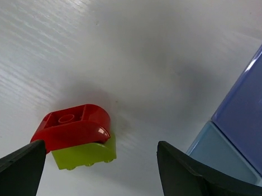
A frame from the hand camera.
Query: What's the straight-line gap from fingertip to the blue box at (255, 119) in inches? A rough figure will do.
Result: 4 in.
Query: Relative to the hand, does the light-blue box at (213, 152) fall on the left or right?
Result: Right.
